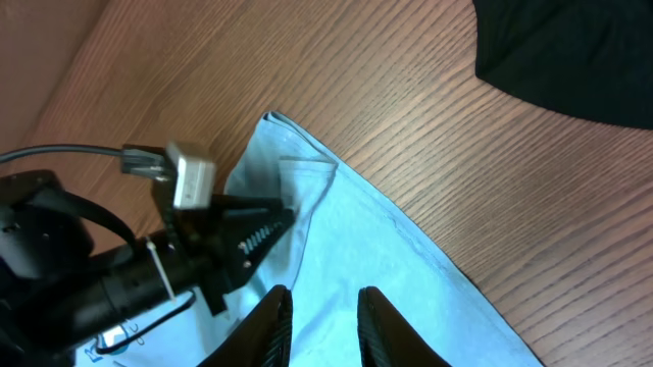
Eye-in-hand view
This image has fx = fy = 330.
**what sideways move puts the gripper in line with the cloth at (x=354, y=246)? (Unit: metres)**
Right: 0.030 m.

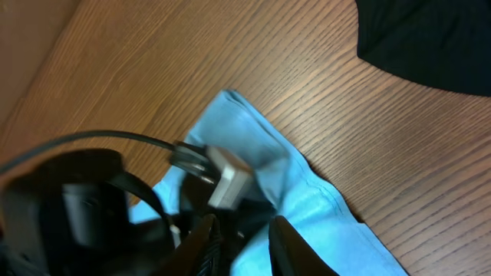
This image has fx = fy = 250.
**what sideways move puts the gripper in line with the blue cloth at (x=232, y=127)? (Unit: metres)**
Left: 0.016 m.

